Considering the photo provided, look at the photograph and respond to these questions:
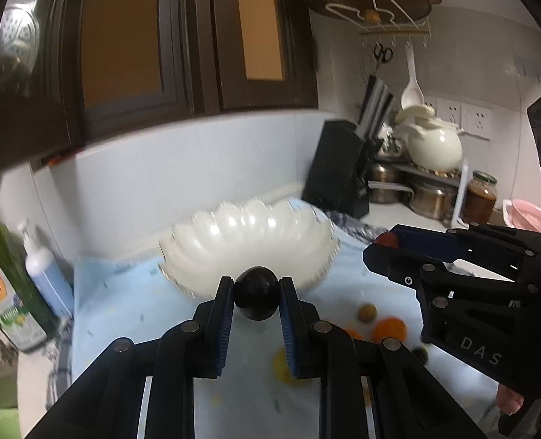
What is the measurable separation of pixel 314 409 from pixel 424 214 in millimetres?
546

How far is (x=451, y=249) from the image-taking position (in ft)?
0.36

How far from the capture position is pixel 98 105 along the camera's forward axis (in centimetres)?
35.7

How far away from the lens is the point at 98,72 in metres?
0.33

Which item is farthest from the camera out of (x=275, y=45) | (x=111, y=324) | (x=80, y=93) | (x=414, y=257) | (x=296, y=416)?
(x=275, y=45)

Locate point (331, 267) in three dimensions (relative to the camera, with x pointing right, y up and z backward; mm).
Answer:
(103, -80, -370)

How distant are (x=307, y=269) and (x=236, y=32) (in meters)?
0.55

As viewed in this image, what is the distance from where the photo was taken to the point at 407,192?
0.57 meters

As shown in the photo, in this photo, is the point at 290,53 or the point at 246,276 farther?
the point at 290,53

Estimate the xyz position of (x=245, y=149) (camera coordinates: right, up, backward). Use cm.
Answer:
(-5.4, 15.1, -48.2)

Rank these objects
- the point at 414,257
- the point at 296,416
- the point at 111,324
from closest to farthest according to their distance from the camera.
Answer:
the point at 414,257 → the point at 296,416 → the point at 111,324

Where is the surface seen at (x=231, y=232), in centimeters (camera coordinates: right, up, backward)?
(-7.8, -2.6, -45.4)

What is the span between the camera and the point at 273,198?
22.25 inches

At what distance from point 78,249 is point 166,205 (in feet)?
0.64

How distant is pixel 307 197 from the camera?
59.1 centimetres

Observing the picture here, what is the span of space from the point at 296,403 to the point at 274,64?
2.392 ft

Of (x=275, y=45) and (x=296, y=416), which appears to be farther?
(x=275, y=45)

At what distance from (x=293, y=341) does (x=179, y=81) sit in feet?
1.92

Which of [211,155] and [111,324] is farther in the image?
[211,155]

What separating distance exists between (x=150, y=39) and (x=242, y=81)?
26.2cm

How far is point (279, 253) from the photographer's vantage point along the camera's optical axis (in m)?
0.41

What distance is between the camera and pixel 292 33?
520 mm

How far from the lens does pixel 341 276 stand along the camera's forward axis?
34.9 cm
